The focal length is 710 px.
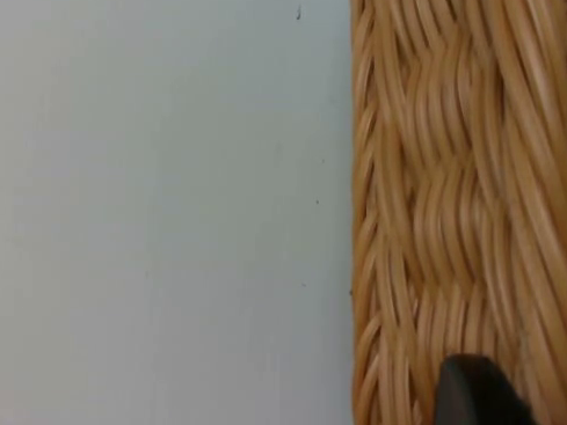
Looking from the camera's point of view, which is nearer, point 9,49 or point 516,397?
point 516,397

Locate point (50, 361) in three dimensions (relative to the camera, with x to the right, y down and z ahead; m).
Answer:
(-0.073, 0.047, 0.223)

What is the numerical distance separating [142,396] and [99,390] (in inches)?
0.61

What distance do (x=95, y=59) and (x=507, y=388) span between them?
0.607ft

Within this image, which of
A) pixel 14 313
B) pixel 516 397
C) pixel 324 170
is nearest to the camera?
pixel 516 397

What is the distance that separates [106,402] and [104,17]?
5.13 inches

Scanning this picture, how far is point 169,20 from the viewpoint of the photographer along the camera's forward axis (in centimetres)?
26.0

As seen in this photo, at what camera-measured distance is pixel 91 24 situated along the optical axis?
0.242m

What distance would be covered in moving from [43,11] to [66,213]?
6.8cm

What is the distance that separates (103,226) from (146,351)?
0.045 meters

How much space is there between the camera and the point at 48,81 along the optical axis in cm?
23.1

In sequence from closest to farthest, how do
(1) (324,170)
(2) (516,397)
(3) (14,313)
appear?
(2) (516,397), (3) (14,313), (1) (324,170)

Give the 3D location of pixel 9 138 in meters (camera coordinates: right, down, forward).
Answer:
(-0.086, -0.023, 0.223)

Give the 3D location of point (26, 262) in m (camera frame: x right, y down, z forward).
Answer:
(-0.081, 0.016, 0.222)

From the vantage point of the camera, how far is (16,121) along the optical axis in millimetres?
224

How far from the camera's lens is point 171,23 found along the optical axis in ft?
0.852

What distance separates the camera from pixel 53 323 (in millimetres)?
225

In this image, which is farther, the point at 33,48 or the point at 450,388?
the point at 33,48

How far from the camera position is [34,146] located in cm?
22.7

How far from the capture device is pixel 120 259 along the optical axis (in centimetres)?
23.9

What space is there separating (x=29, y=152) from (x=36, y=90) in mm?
21

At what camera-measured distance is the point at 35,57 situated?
23.0cm

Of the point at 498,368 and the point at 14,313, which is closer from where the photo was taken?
the point at 498,368
